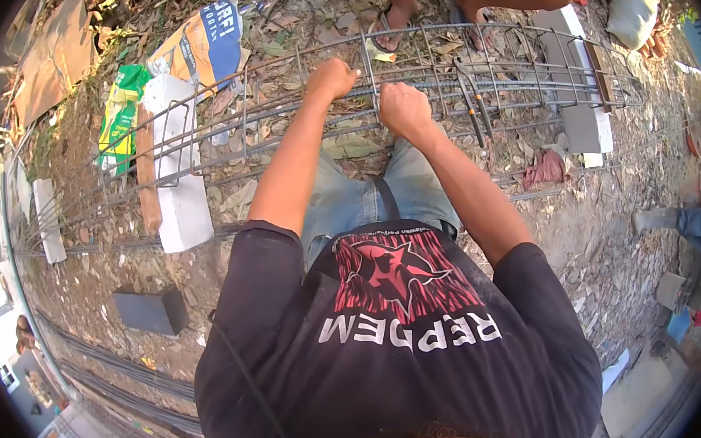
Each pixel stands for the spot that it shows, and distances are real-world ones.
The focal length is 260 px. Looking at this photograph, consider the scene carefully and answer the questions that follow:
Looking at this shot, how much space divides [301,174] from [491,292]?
0.291 meters

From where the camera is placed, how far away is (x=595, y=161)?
2.299ft

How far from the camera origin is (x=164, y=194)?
2.031 ft

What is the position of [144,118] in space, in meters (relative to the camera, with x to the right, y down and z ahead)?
(-0.622, -0.292, 0.535)

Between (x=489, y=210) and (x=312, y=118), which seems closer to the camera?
(x=489, y=210)

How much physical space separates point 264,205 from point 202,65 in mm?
787

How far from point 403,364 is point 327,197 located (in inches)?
17.30

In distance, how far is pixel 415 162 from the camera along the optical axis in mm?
600

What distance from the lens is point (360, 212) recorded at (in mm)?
556

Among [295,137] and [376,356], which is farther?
[295,137]

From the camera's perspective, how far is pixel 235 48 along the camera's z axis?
67.9 cm

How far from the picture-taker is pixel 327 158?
2.220 feet

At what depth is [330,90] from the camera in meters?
0.395

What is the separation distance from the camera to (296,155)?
1.181 ft

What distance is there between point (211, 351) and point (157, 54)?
1104 millimetres

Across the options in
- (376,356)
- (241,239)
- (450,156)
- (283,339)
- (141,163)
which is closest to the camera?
(376,356)

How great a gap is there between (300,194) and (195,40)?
836 millimetres

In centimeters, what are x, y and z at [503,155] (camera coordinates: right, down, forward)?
(52.6, -21.5, 75.0)

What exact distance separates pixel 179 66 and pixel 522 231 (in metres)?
1.148

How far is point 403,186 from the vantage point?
55.5 cm

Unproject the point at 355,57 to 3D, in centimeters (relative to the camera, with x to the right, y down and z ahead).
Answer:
(1.4, -52.1, 70.7)

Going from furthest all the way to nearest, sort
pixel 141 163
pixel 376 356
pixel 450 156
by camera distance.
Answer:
pixel 141 163 → pixel 450 156 → pixel 376 356

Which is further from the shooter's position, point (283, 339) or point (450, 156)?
point (450, 156)
